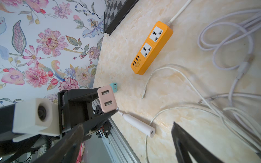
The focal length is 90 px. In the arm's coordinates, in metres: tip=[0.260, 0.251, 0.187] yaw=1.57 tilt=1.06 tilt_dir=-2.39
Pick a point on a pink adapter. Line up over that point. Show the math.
Pink adapter: pixel (107, 99)
Where the gripper would land: (188, 115)
Offset right in the picture ≈ -0.059 m
Offset up in the picture ≈ 0.031 m
Picture right, in the arm's axes = (cos(yaw), sin(yaw)) = (cos(1.57), sin(1.57)) = (0.001, 1.000)
Picture up, in the arm's axes = (-sin(yaw), cos(yaw)) = (-1.000, 0.001)
Move = offset right * picture right + offset up * picture up = -0.059 * (0.001, 1.000) + 0.031 * (-1.000, 0.001) = (-0.031, -0.059) m
Target = tip + move = (0.260, 0.251) + (-0.031, -0.059) = (0.229, 0.192) m
Length of the move = sqrt((-0.031)^2 + (-0.059)^2) = 0.067 m
Lined up to begin with (within 0.02 m)? 0.067 >= 0.02, so no
